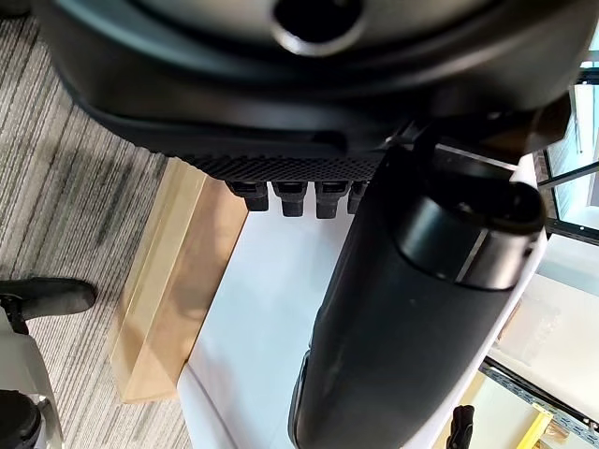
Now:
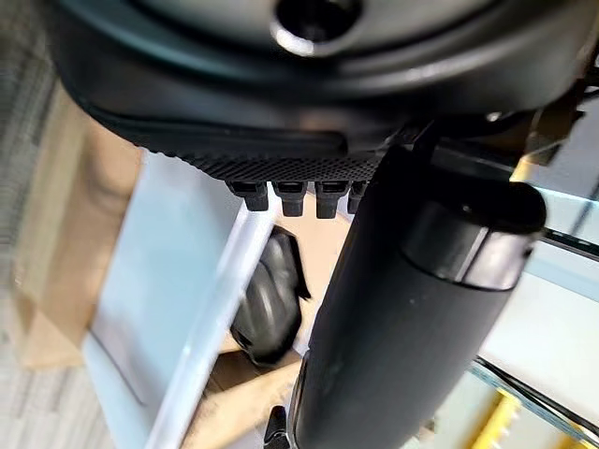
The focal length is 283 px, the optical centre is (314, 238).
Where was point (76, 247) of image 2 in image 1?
[186, 278]
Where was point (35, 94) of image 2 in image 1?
hidden
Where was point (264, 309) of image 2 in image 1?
hidden
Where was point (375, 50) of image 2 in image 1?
on the gripper
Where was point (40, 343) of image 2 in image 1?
[141, 377]
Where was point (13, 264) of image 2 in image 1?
[123, 291]
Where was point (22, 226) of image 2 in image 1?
[136, 254]
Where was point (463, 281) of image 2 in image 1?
on the gripper
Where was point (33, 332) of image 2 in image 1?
[136, 365]
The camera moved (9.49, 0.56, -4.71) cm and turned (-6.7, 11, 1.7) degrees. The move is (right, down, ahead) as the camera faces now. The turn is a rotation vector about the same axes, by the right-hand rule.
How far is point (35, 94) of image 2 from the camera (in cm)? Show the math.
Match in image 1: hidden, so can't triangulate
Estimated depth ≈ 45.1 cm
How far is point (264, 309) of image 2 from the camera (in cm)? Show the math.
Match in image 1: hidden, so can't triangulate
Estimated depth ≈ 43.2 cm
